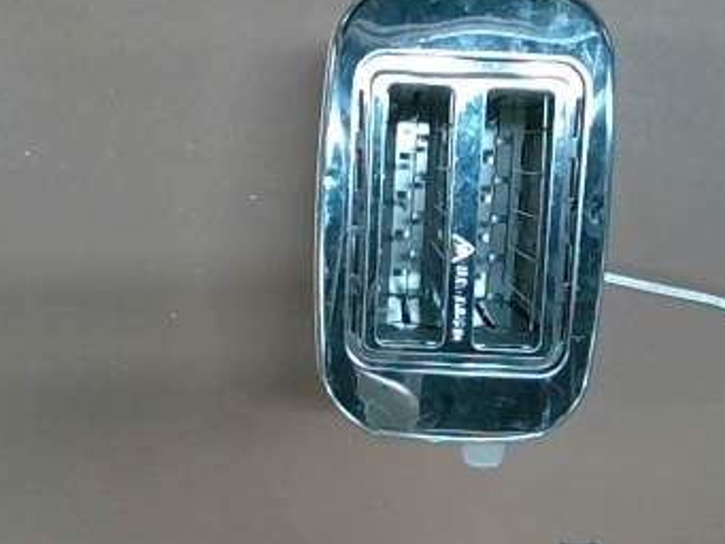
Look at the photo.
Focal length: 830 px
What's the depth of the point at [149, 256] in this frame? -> 62.2 centimeters
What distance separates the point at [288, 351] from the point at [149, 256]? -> 12.7 centimeters
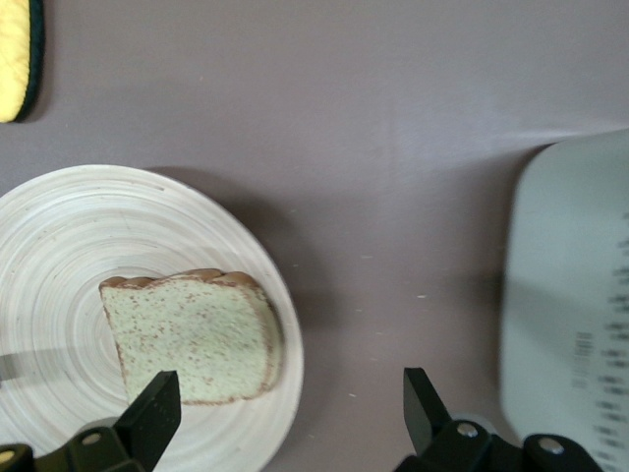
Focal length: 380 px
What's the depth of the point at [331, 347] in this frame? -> 33.4 centimeters
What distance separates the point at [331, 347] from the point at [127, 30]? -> 31.6 centimeters
